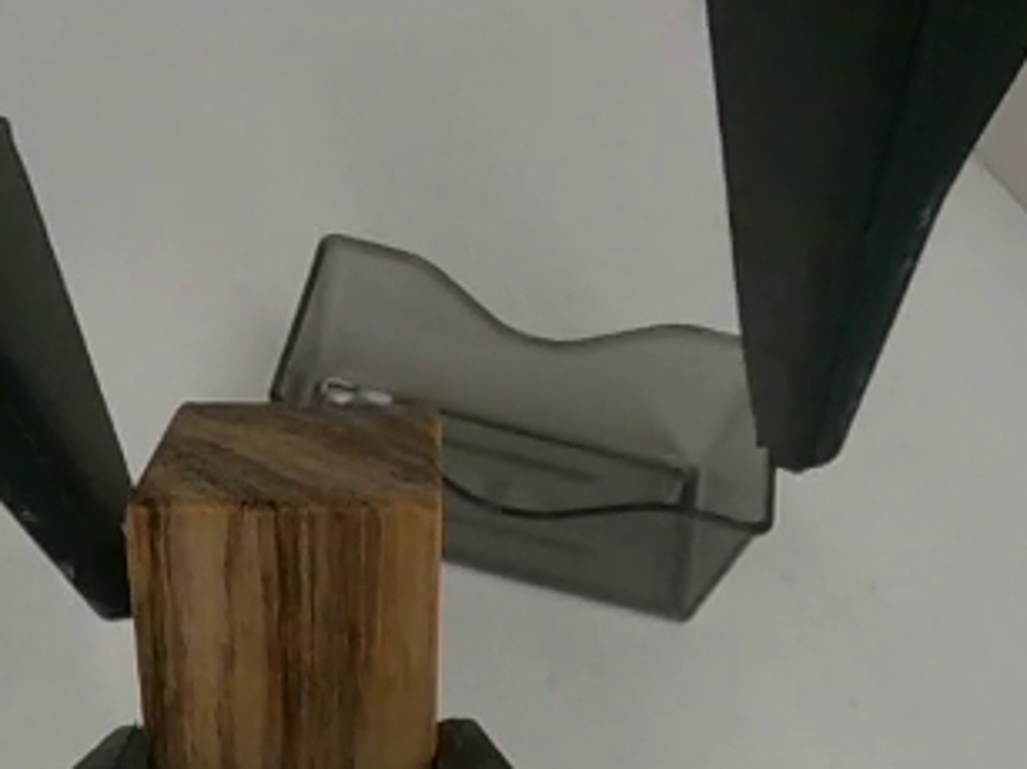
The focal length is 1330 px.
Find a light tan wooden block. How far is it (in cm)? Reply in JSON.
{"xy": [286, 526], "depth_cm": 12.3}
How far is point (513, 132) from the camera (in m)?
0.585
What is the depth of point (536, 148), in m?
0.582
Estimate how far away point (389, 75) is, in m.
0.596
